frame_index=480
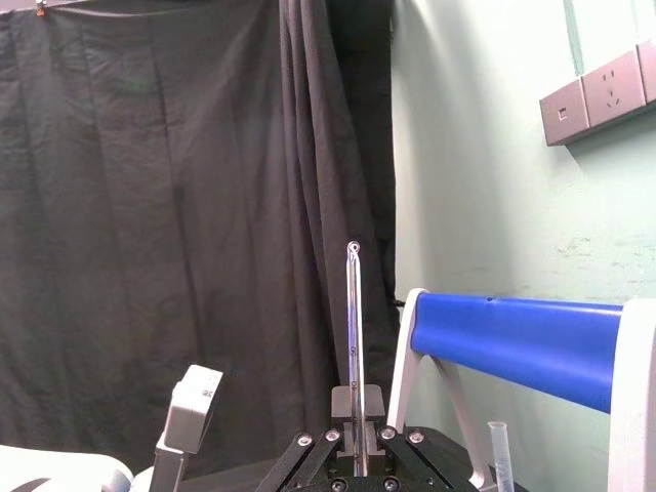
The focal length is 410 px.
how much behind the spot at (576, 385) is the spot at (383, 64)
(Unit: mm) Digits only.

943

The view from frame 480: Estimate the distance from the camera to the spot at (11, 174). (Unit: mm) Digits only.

1149

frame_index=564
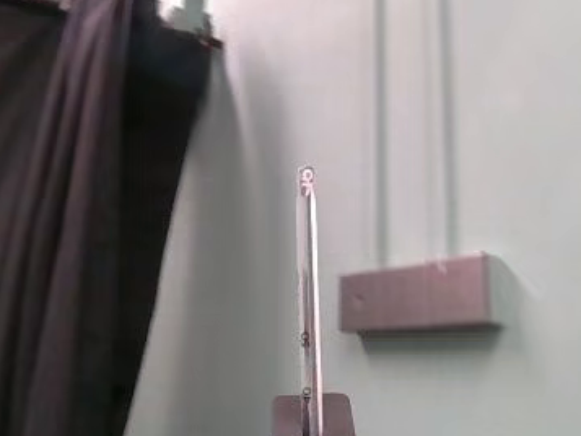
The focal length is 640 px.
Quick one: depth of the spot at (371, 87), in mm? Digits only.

1078

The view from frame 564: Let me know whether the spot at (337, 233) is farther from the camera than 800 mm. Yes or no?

Yes

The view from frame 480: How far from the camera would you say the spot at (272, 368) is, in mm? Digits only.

1144

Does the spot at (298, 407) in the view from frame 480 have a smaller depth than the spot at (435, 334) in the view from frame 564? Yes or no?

No

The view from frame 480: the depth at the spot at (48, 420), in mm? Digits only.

1135

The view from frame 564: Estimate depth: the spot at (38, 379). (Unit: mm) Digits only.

999

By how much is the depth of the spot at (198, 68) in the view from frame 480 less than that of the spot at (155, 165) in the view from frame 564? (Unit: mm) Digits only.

253

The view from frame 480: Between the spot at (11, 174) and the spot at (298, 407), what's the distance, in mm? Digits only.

1054

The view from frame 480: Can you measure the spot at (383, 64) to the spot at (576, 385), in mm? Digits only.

1154

